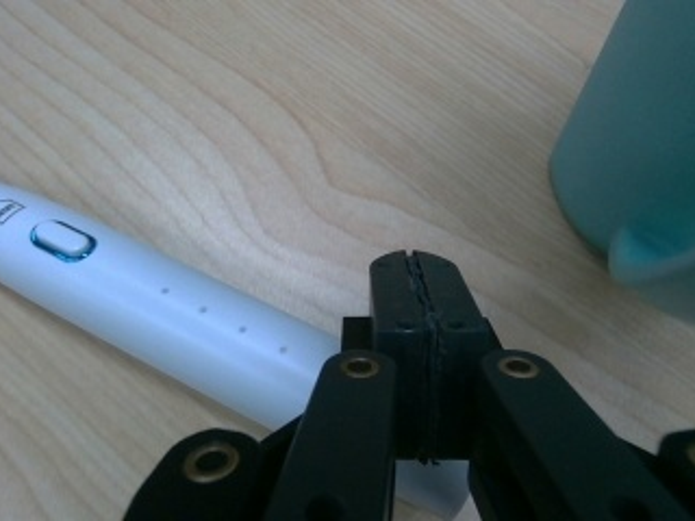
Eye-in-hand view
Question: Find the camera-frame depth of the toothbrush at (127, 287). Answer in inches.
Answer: 4.7 in

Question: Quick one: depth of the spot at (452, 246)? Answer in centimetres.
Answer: 13.6 cm

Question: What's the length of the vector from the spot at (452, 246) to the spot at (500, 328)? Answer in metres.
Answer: 0.027 m

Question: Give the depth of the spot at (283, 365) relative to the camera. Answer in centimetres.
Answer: 8.9 cm

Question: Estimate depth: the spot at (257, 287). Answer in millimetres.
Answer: 131 mm

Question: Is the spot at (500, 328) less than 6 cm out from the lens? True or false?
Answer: false

